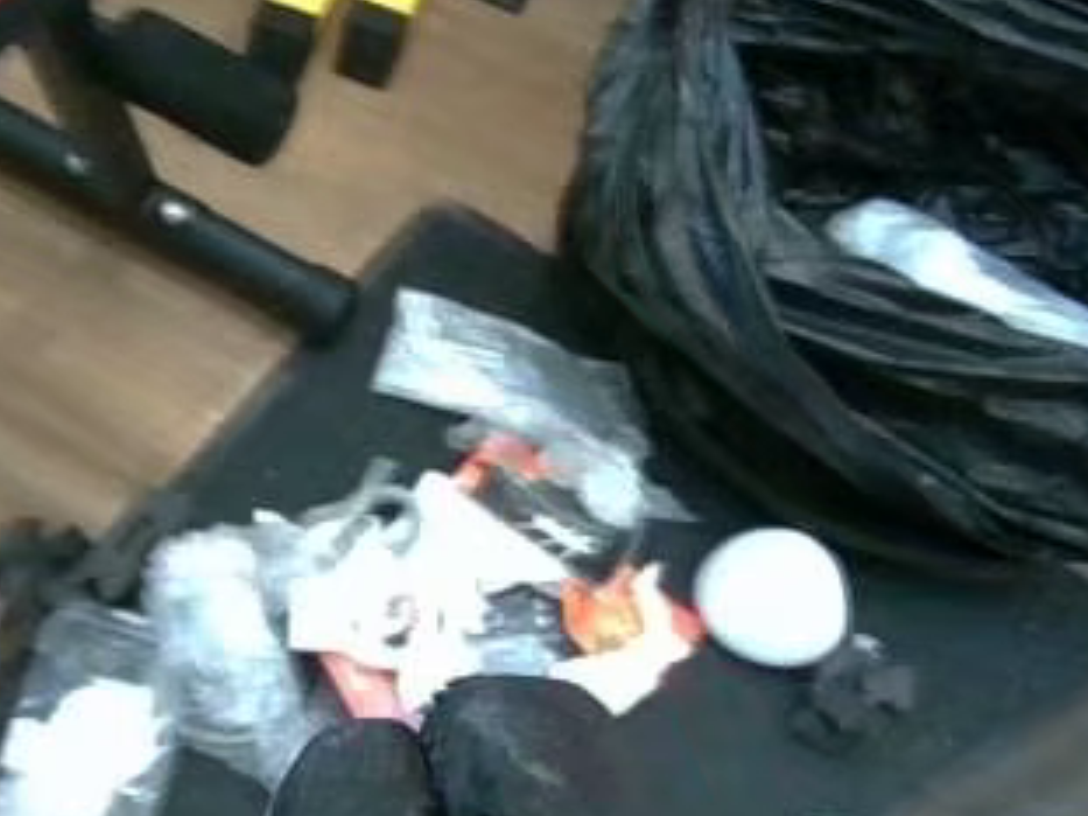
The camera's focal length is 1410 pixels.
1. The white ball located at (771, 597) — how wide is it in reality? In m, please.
Something like 0.103 meters.
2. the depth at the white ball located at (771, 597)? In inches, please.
About 36.9 inches from the camera.
